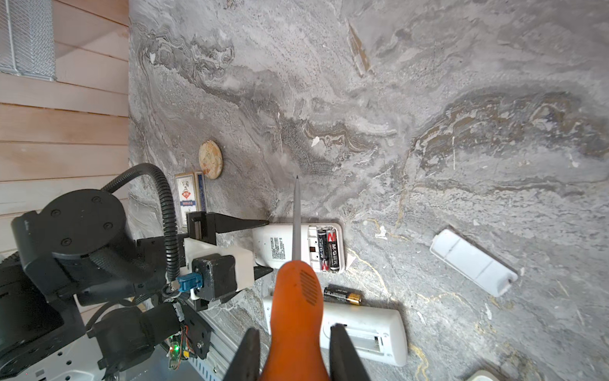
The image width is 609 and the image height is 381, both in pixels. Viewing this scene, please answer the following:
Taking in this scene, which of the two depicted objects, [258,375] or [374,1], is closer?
[258,375]

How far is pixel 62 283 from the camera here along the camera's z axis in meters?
0.201

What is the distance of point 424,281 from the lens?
24.9 cm

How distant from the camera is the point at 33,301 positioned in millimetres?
203

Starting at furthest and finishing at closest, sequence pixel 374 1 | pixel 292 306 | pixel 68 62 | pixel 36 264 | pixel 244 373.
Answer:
pixel 68 62 → pixel 374 1 → pixel 36 264 → pixel 292 306 → pixel 244 373

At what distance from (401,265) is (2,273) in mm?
358

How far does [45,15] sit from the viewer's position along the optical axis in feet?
1.238

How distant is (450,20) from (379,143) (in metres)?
0.105

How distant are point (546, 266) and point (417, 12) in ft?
0.708

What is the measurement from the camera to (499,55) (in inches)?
8.01

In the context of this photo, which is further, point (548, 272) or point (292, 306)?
point (548, 272)

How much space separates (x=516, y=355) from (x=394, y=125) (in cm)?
20.6

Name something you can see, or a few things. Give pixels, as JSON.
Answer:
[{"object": "orange-handled screwdriver", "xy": [295, 288]}]

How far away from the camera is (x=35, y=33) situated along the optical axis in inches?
14.57

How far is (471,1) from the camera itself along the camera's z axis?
209 millimetres

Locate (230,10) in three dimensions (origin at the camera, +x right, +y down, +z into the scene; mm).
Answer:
(-101, -229, 347)

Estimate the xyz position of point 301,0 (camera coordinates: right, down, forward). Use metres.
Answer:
(-0.005, -0.197, 0.289)

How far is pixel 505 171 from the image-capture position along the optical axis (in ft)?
0.683
